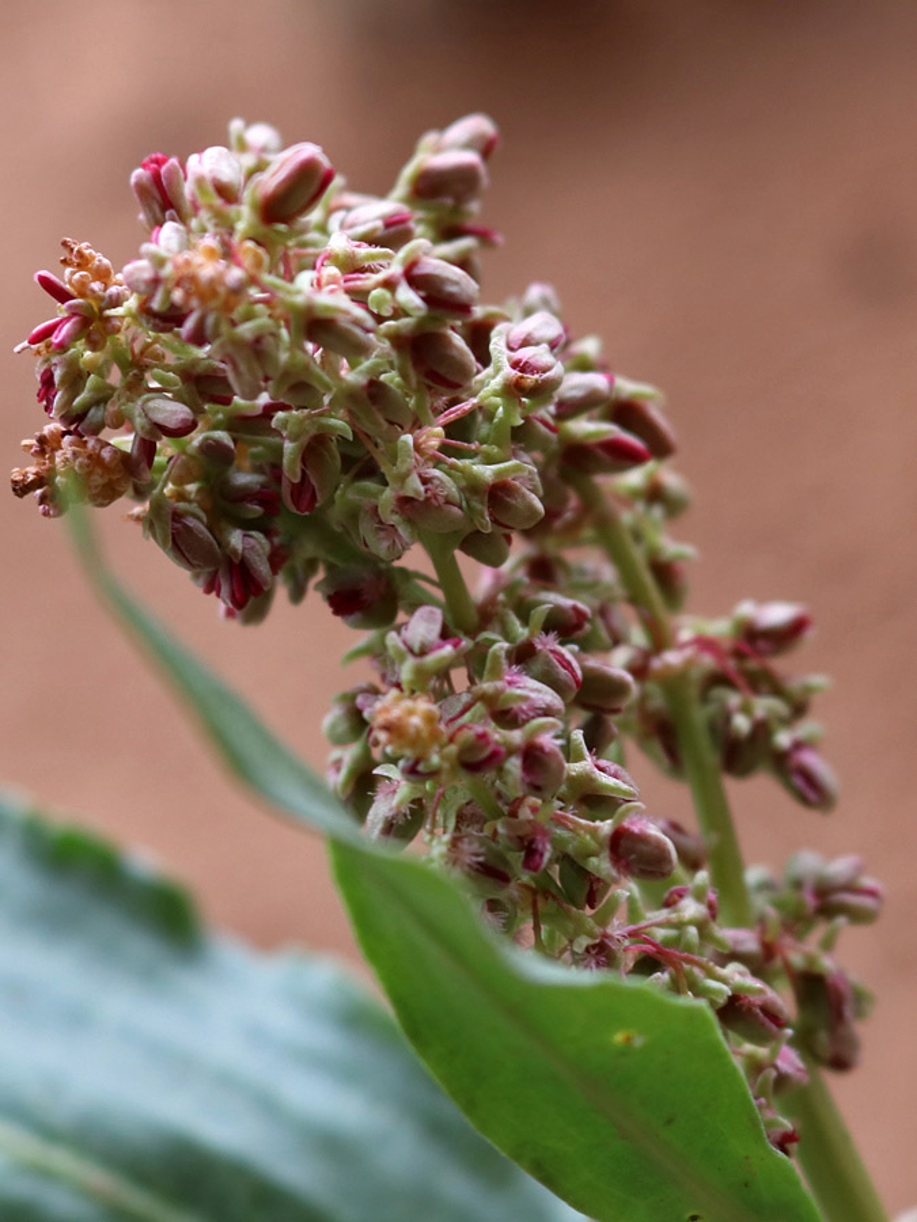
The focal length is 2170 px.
Input: Give me the depth of the flower cluster. Answer in centimeters.
Output: 7.0 centimetres.
Input: Estimate depth: the point at (60, 989). Answer in centimeters.
Output: 10.8 centimetres from the camera.
Input: Please report the distance between the lens and the unopened bud at pixel (292, 183). Answer in centimeters.
Output: The unopened bud at pixel (292, 183) sits about 6.6 centimetres away.
Input: depth from camera for the flower bud at pixel (828, 1017)
Answer in centimeters.
Output: 8.2 centimetres, roughly.
Input: Has the point at (482, 621) got more than 20 centimetres of space between it and the camera? Write 1 for yes and 0 for no.
Output: 0
Input: How far away does the point at (298, 482) sit from the point where this was shot? Answer in centimeters.
Output: Somewhere near 6.8 centimetres.
Input: The point at (530, 881) — depth? Answer in centimeters.
Output: Estimated at 6.9 centimetres.
